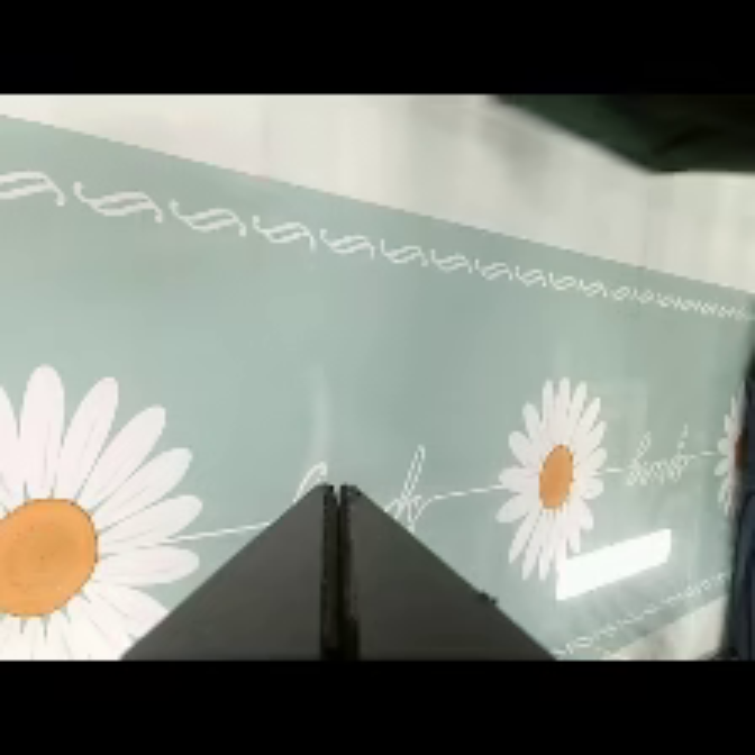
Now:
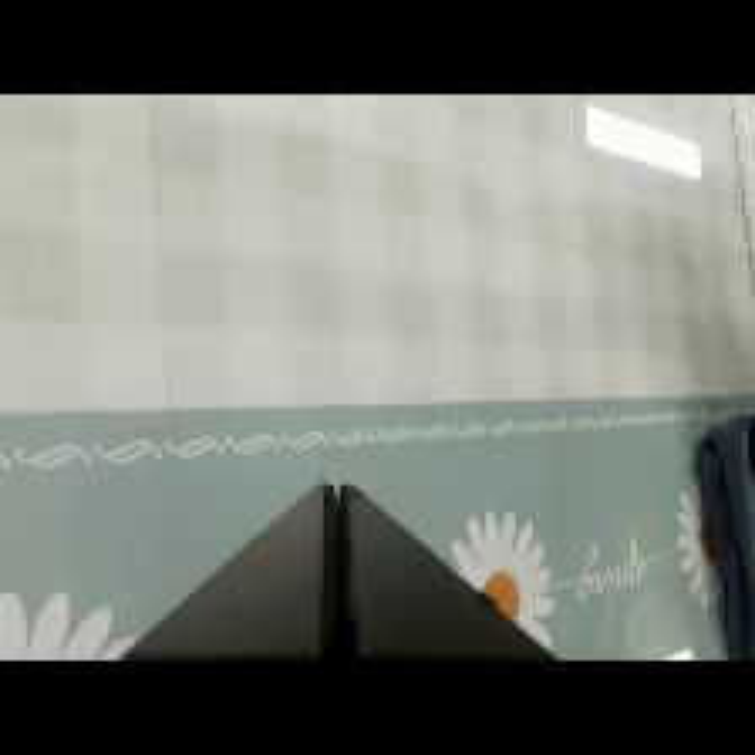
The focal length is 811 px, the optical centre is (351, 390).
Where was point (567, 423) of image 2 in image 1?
[653, 297]
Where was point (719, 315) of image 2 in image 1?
out of view
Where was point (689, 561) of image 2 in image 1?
[722, 466]
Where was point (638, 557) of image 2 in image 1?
[683, 454]
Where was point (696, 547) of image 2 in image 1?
[731, 454]
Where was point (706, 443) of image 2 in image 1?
out of view
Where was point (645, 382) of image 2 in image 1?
[726, 270]
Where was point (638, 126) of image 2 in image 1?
out of view
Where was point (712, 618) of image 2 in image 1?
[729, 527]
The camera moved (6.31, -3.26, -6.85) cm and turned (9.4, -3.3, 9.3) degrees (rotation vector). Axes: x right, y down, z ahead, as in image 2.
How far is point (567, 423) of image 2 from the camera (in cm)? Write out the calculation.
In image 1: (653, 297)
Lens distortion: small
Without the rotation = (653, 297) rotated by (-9.4, 3.3, -9.3) degrees = (695, 377)
Disparity in x = 695 − 567 = 128 px
Pixels from centre = 695 − 351 = 344 px
Depth = (focal length × move right − pixels from centre × move ahead) ÷ disparity = (811 × 6.31 − 344 × (-6.85)) ÷ 128 = (5117.41 − (-2356.4)) ÷ 128 = 7473.81 ÷ 128 = 58.4 cm
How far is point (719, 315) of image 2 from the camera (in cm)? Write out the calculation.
In image 1: out of view, so can't triangulate
Estimated depth ≈ 78.7 cm
